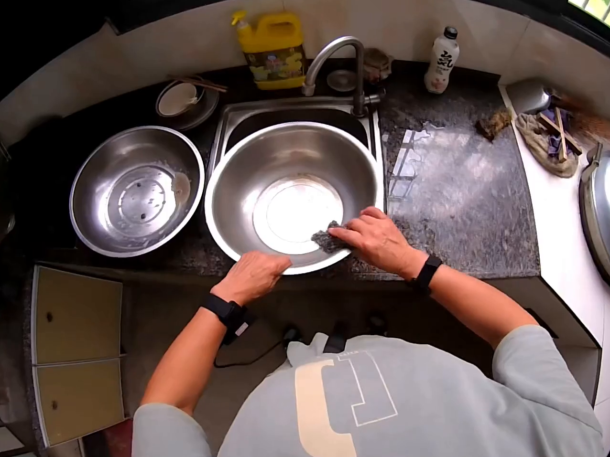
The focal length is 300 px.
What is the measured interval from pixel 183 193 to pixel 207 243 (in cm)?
14.0

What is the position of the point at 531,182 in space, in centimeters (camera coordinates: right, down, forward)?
(56.6, -12.1, 57.1)

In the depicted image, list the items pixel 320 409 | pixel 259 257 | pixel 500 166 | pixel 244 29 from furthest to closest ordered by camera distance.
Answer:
pixel 500 166 > pixel 244 29 > pixel 259 257 > pixel 320 409

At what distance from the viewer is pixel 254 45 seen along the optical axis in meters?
0.553

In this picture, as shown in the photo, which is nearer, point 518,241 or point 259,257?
point 259,257

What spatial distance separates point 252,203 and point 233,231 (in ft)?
0.316

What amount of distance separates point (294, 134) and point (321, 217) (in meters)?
0.180

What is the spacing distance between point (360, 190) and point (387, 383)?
40.6cm

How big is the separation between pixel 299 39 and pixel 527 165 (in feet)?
2.088

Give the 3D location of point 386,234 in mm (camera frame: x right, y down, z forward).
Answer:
(126, 9, 445)

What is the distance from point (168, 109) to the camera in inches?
25.54

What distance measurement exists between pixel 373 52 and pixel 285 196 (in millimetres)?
418

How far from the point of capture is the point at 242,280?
424 millimetres

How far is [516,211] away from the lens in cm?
56.3

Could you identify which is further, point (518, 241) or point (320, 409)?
point (518, 241)

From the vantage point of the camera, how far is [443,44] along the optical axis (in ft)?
1.691

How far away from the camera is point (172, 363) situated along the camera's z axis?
318 mm

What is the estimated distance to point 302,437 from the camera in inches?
7.15

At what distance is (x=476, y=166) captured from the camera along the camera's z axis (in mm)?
603

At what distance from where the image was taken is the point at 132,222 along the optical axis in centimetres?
61.2

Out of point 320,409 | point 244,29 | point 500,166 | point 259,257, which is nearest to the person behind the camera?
point 320,409

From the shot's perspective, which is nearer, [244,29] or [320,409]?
[320,409]

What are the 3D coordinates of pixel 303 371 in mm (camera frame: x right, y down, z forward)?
(-2, 138, 261)
